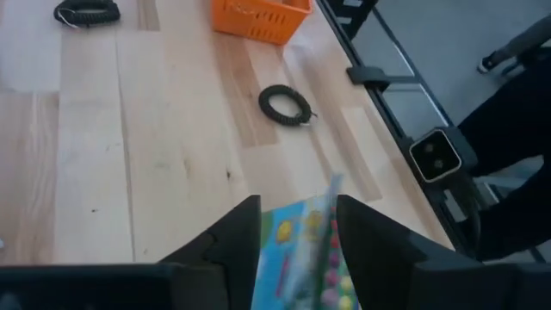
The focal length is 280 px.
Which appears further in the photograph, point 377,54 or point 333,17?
point 377,54

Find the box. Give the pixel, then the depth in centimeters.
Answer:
(306, 253), 11.1 centimeters

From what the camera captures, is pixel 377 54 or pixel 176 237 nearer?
pixel 176 237

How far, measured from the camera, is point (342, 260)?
110mm

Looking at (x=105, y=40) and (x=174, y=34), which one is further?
(x=174, y=34)

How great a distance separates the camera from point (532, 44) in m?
1.99

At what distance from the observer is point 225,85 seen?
0.28 metres

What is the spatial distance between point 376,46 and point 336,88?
6.226 ft

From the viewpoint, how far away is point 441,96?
1877 millimetres

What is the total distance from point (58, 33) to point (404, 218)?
0.37 metres

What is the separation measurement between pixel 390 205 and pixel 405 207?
0.02 metres

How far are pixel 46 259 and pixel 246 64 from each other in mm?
244

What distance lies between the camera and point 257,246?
0.09m

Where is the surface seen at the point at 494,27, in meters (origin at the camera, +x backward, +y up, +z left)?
(-2.744, 1.300, -2.166)

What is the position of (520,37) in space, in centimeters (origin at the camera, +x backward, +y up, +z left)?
(-203.9, 88.9, -179.9)

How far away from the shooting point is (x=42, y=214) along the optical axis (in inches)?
7.14

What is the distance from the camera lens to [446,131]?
270 millimetres

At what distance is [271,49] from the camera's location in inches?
13.25
